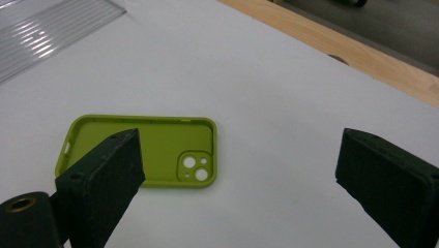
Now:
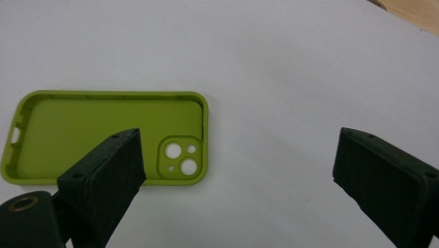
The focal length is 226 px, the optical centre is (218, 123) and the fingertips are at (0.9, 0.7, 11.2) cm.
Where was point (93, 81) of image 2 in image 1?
[127, 109]
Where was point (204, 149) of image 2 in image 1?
[214, 160]
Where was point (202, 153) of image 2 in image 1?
[213, 163]
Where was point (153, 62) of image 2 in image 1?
[173, 96]
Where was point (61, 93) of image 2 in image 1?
[104, 117]
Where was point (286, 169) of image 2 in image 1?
[282, 179]
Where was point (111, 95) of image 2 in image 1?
[142, 119]
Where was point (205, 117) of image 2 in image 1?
[214, 137]
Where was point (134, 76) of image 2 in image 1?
[158, 107]
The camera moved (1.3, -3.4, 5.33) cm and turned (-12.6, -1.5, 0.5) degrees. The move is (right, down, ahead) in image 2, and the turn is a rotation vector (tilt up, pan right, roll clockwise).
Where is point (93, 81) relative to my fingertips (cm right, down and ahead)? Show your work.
In image 1: (127, 109)
Lens distortion: small
With the camera's turn undone = (127, 109) rotated by (12.6, 1.5, -0.5) degrees = (130, 59)
Disparity in x = 130 - 93 = 37 px
Pixels from centre = 130 - 218 = -88 px
Depth = (focal length × move right - pixels from centre × move ahead) / disparity = (226 × 1.3 - (-88) × 5.33) / 37 = (293.8 - (-469.04)) / 37 = 762.84 / 37 = 20.6 cm
Right of the camera = (x - centre x) × depth / focal length = (93 - 218) × 20.6 / 226 = -11.4 cm
Down from the camera = (y - centre y) × depth / focal length = (81 - 123) × 20.6 / 226 = -3.8 cm
From the fingertips = (right, down, depth) - fingertips = (-11.4, -3.8, 20.6) - (0.9, 0.7, 11.2) = (-12.3, -4.5, 9.4) cm
Is that point where the fingertips would close? no
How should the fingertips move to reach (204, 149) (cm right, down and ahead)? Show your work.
In image 1: (214, 160)
Lens distortion: small
With the camera's turn undone = (214, 160) rotated by (12.6, 1.5, -0.5) degrees = (220, 110)
Disparity in y = 110 - 149 = -39 px
Pixels from centre = 110 - 123 = -13 px
Depth = (focal length × move down - pixels from centre × move ahead) / disparity = (226 × (-3.4) - (-13) × 5.33) / (-39) = (-768.4 - (-69.29)) / (-39) = -699.11 / (-39) = 17.9 cm
Right of the camera = (x - centre x) × depth / focal length = (204 - 218) × 17.9 / 226 = -1.1 cm
Down from the camera = (y - centre y) × depth / focal length = (149 - 123) × 17.9 / 226 = 2.1 cm
From the fingertips = (right, down, depth) - fingertips = (-1.1, 2.1, 17.9) - (0.9, 0.7, 11.2) = (-2.0, 1.4, 6.7) cm
Is that point where the fingertips would close? no
